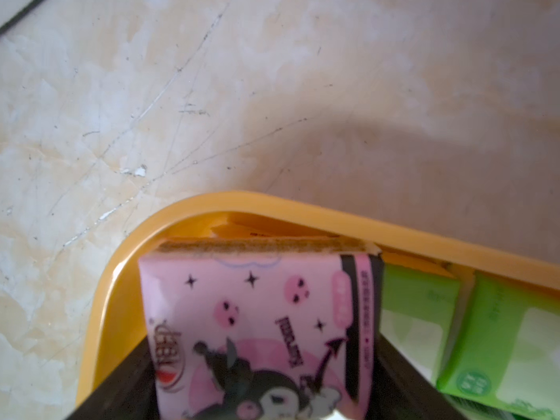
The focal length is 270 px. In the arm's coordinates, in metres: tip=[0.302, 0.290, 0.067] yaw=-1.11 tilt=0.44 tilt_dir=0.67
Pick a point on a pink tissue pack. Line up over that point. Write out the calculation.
Pink tissue pack: pixel (226, 348)
Spot straight below the gripper: (259, 351)
Gap right in the image ≈ -0.007 m
Gap up in the image ≈ 0.013 m
Image right, in the arm's axes = (cos(yaw), sin(yaw)) = (cos(-1.11), sin(-1.11)) = (0.445, -0.896)
Image up, in the arm's axes = (-sin(yaw), cos(yaw)) = (0.896, 0.445)
Move = gap right × image right + gap up × image up = -0.007 × (0.445, -0.896) + 0.013 × (0.896, 0.445) = (0.009, 0.012) m
New position = tip + move = (0.302, 0.290) + (0.009, 0.012) = (0.311, 0.302) m
Distance to move = √(0.009² + 0.012²) = 0.015 m
Already lined up (within 0.02 m)? 0.015 < 0.02, so yes
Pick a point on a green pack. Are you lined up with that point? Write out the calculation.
Green pack: pixel (543, 359)
Spot straight below the gripper: (259, 351)
Gap right in the image ≈ 0.106 m
Gap up in the image ≈ -0.006 m
Image right, in the arm's axes = (cos(yaw), sin(yaw)) = (cos(-1.11), sin(-1.11)) = (0.445, -0.896)
Image up, in the arm's axes = (-sin(yaw), cos(yaw)) = (0.896, 0.445)
Move = gap right × image right + gap up × image up = 0.106 × (0.445, -0.896) + (-0.006) × (0.896, 0.445) = (0.042, -0.098) m
New position = tip + move = (0.302, 0.290) + (0.042, -0.098) = (0.344, 0.192) m
Distance to move = √(0.042² + (-0.098)²) = 0.107 m
Lined up (within 0.02 m)? 0.107 ≥ 0.02, so no
